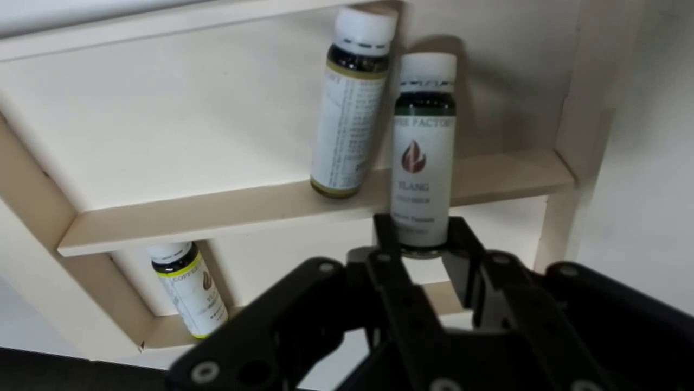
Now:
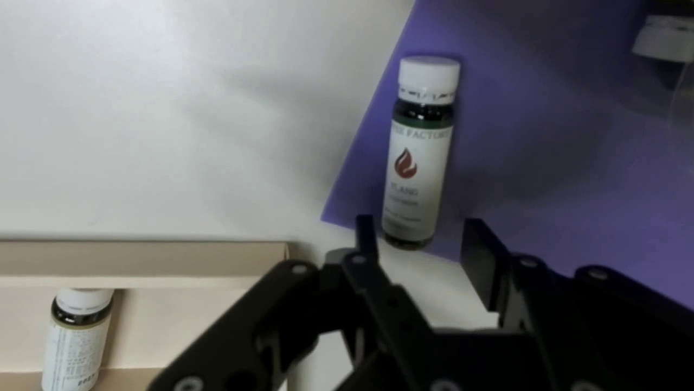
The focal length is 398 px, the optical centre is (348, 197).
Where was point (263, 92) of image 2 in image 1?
out of view
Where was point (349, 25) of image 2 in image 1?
out of view
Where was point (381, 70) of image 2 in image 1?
out of view
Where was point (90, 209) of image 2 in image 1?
out of view
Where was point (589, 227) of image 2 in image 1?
out of view
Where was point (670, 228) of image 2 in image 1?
out of view
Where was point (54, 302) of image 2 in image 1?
[332, 51]
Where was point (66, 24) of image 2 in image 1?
out of view
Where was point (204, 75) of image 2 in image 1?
out of view
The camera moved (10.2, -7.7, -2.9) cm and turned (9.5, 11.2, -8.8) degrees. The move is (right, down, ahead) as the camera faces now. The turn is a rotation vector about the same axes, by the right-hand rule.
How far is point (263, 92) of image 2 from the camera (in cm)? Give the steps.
In image 1: out of view, so can't triangulate
Depth by eye ≈ 15.7 cm
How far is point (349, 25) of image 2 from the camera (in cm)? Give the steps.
In image 1: out of view, so can't triangulate
Depth by eye ≈ 14.7 cm
